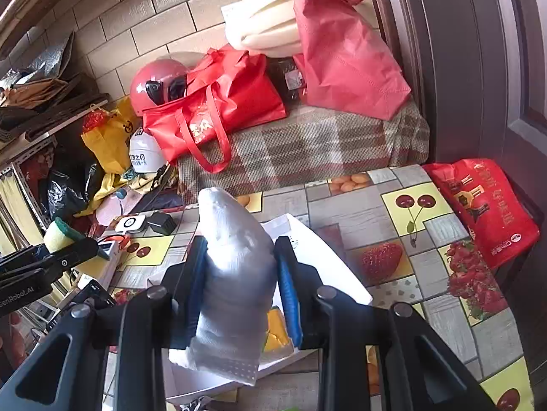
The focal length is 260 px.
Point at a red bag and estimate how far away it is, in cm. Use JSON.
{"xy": [231, 93], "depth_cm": 64.1}
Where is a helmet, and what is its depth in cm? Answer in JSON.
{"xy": [159, 83], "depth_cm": 78.7}
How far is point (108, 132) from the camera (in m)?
0.88
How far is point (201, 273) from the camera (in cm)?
9.8
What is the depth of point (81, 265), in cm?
19.2
